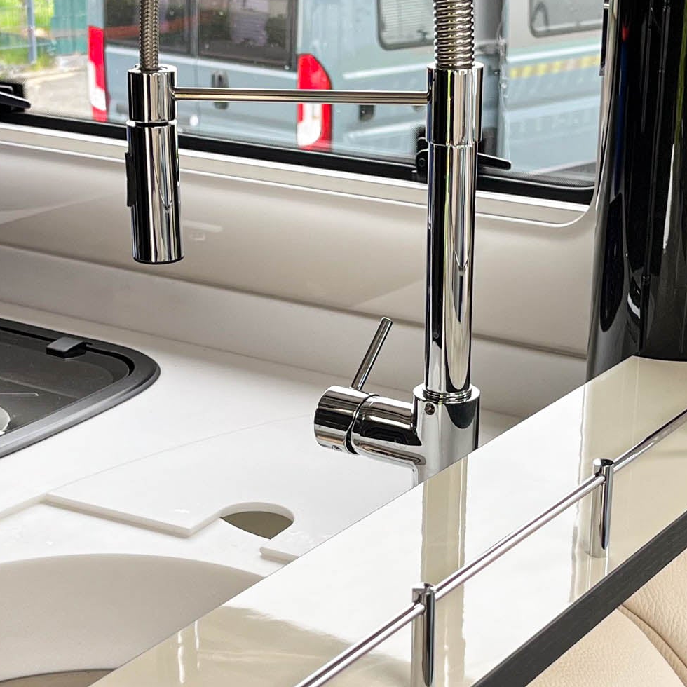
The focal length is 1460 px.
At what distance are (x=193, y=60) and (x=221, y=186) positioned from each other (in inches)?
22.0

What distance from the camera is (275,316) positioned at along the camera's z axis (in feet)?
5.73

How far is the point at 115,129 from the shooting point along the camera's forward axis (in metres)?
1.97

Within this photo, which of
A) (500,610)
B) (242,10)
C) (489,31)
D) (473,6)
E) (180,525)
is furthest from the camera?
(242,10)

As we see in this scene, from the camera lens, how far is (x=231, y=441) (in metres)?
1.48

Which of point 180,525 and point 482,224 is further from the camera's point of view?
point 482,224

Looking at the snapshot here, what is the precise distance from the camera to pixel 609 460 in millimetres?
992

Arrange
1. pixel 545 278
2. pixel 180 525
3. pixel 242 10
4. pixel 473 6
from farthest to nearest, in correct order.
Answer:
pixel 242 10 → pixel 545 278 → pixel 180 525 → pixel 473 6

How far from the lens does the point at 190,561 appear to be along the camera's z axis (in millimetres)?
1242

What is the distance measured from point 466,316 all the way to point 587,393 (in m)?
0.19

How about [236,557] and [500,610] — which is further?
[236,557]

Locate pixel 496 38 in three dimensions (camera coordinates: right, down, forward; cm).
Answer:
(19, -38, 183)

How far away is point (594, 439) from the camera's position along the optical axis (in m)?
1.18

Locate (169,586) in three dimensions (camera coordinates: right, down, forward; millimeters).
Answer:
(-151, 211, 1260)

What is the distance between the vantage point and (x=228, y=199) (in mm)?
1768

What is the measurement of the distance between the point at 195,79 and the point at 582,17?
0.73 metres

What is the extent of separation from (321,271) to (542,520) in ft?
2.85

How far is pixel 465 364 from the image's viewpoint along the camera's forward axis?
1167 millimetres

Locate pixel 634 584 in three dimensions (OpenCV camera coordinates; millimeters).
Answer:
(199, 165, 985)

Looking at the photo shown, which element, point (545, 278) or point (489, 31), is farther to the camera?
point (489, 31)

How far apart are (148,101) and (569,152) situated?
70cm

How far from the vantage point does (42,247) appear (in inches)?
77.5

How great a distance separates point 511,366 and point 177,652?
813 millimetres
